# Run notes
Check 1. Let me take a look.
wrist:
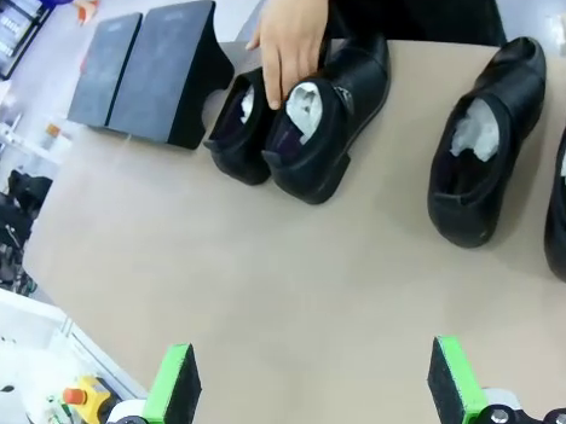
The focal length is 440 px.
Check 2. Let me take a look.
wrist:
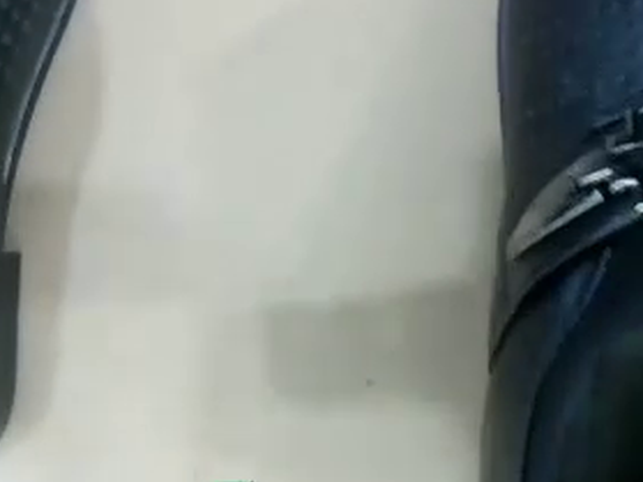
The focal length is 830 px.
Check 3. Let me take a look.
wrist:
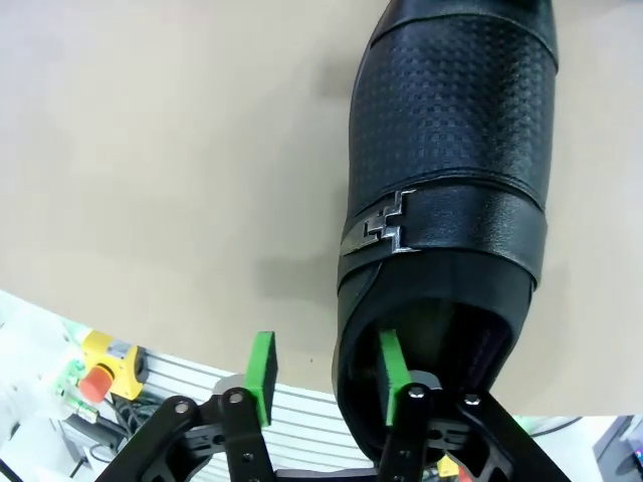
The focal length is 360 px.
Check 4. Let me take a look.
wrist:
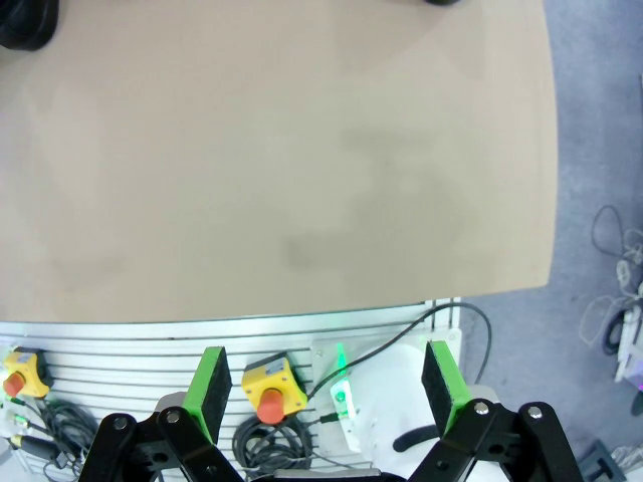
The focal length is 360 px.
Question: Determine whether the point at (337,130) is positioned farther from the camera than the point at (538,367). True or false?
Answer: False

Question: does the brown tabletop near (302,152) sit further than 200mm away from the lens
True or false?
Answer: True

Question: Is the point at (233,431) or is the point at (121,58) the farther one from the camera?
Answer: point at (233,431)

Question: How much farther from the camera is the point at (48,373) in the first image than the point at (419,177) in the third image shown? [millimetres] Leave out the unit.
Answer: 685

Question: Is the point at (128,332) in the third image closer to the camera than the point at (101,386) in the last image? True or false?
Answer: True

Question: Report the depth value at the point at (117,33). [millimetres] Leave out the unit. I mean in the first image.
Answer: 845

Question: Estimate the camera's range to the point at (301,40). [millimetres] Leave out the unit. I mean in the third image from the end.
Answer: 215

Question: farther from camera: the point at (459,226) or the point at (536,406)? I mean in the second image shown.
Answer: point at (459,226)

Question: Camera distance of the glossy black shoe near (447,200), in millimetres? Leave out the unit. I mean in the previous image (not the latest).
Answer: 113

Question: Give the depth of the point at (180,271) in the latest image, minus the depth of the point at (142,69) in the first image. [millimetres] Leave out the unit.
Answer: -394

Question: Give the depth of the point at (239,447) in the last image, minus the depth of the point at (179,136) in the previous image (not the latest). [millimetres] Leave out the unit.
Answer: 364

